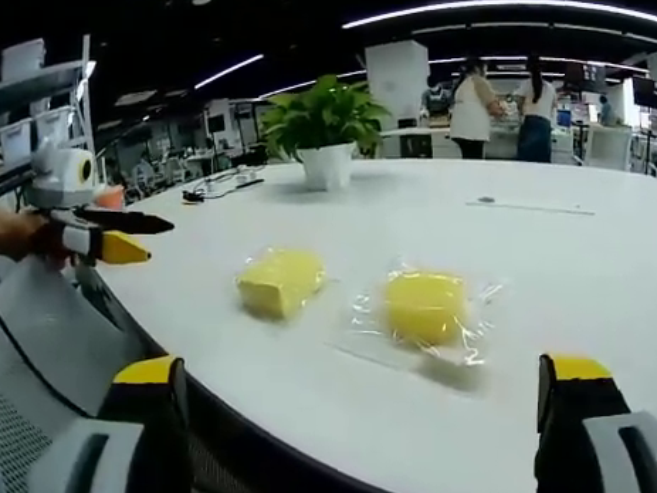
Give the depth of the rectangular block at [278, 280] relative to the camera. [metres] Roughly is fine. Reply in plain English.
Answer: As far as I can tell, the rectangular block at [278, 280] is 0.31 m from the camera.
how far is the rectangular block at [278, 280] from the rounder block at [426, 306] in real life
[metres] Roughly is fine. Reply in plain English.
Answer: The distance of the rounder block at [426, 306] from the rectangular block at [278, 280] is about 0.16 m.
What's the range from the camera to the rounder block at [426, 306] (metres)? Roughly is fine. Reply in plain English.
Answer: Seen from the camera, the rounder block at [426, 306] lies at a depth of 0.25 m.
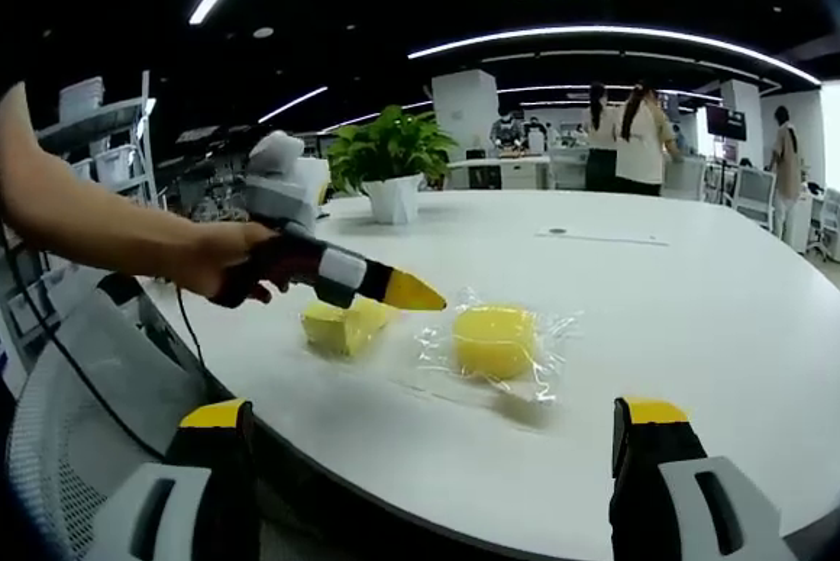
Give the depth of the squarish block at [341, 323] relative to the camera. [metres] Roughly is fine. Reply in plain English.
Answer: As far as I can tell, the squarish block at [341, 323] is 0.30 m from the camera.
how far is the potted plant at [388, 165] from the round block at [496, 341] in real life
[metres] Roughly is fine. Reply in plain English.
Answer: The distance of the round block at [496, 341] from the potted plant is about 0.64 m.
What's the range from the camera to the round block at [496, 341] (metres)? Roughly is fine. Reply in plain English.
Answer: Seen from the camera, the round block at [496, 341] lies at a depth of 0.25 m.
